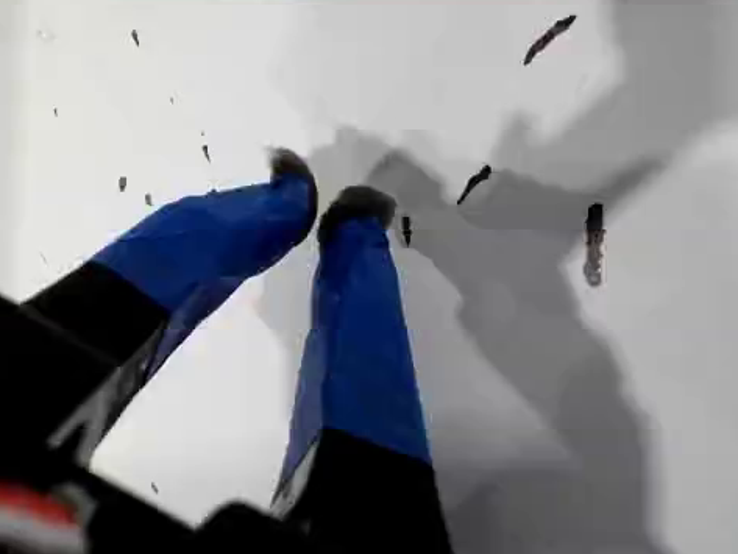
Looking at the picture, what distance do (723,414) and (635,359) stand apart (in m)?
0.020

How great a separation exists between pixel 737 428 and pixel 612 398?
0.024 m

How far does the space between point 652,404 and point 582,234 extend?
4.0 centimetres

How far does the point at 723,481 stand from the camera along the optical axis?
0.547 ft

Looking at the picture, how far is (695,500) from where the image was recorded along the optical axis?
0.560 ft

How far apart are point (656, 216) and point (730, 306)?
0.075 ft

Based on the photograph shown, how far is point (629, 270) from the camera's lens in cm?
16.2

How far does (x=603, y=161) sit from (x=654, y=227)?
0.65 inches

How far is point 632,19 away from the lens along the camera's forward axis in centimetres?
14.8

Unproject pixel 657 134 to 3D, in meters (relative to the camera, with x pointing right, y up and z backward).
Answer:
(0.055, 0.027, -0.152)

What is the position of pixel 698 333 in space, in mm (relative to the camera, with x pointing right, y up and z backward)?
(66, -11, -160)

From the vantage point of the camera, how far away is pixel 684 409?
16.6cm

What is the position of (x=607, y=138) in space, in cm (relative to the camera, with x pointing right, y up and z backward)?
(4.7, 2.8, -15.6)

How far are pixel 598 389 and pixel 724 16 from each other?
7.9 centimetres

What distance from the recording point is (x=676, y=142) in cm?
15.0

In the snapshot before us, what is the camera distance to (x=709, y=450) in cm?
16.6

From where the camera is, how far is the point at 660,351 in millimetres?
164

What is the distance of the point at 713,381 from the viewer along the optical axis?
0.161 m
